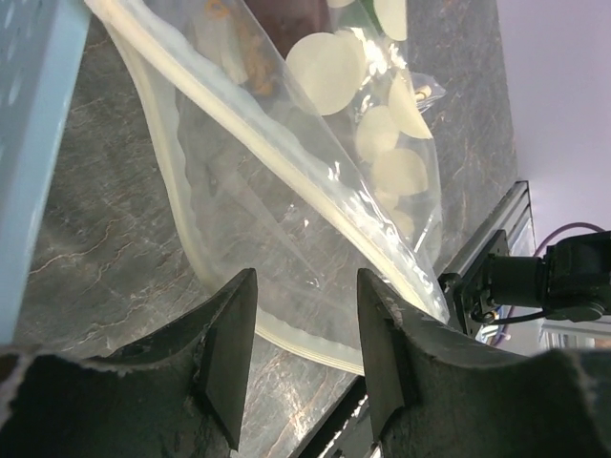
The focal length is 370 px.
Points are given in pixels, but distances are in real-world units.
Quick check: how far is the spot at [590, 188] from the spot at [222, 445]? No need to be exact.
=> That's roughly 76 cm.
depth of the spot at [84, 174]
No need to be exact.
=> I'd estimate 14 cm.
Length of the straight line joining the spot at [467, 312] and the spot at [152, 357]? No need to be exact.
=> Best guess: 42 cm.
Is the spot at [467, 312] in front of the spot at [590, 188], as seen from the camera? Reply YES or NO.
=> YES
